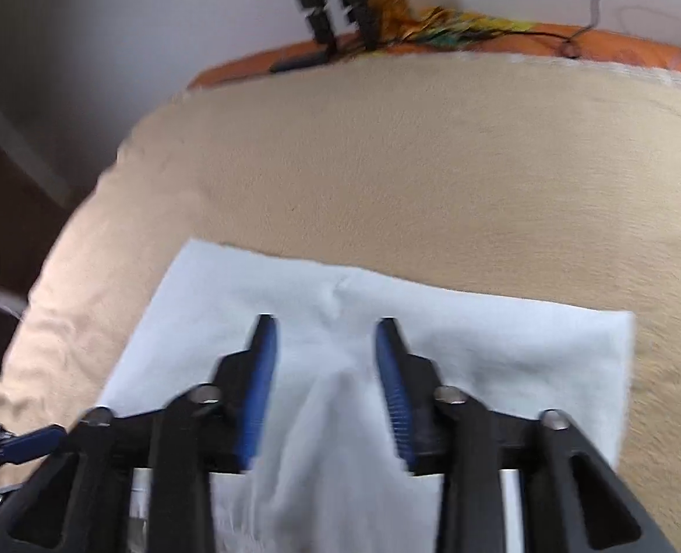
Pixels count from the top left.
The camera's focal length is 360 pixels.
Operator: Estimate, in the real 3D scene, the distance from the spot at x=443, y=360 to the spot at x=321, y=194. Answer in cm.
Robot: Approx. 11.7 cm
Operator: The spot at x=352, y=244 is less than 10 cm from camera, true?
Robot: No
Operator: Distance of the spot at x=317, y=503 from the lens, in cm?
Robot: Approx. 11.1 cm
